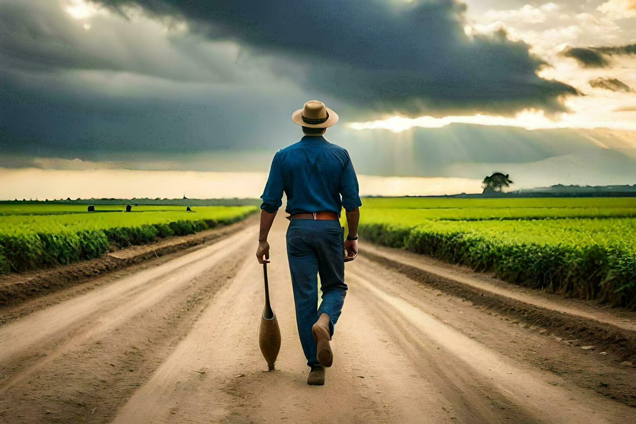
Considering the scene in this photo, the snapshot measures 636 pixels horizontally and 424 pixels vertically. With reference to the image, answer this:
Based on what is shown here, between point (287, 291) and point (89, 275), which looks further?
point (89, 275)

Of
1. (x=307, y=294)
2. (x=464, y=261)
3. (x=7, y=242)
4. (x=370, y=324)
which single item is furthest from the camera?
(x=464, y=261)

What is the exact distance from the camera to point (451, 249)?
1518cm

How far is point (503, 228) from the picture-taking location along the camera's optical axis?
16.1m

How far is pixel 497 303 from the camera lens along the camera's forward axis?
9.19 m

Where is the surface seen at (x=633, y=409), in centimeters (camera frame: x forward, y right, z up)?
(438, 266, -167)

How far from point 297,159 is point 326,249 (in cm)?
90

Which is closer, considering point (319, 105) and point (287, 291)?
point (319, 105)

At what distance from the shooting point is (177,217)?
96.1 feet

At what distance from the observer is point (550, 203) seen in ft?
144

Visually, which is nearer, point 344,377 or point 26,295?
point 344,377

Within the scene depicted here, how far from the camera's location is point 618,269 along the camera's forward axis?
26.8ft

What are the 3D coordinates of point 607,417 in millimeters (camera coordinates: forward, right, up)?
(4168, 2326, -1654)

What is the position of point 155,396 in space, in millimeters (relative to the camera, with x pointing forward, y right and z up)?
(4539, -1426, -1620)

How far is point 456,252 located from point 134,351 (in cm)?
1035

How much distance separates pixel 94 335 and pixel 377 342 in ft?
12.0

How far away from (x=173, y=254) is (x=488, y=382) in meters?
15.8

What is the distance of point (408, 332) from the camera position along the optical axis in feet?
22.7

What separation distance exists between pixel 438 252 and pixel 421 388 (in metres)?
11.9

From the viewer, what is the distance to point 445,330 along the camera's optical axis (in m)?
7.15

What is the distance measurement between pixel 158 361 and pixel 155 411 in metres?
1.67

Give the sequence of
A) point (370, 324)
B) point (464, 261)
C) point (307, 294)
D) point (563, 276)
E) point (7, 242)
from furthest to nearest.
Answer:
point (464, 261) → point (7, 242) → point (563, 276) → point (370, 324) → point (307, 294)

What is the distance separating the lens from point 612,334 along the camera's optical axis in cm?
661
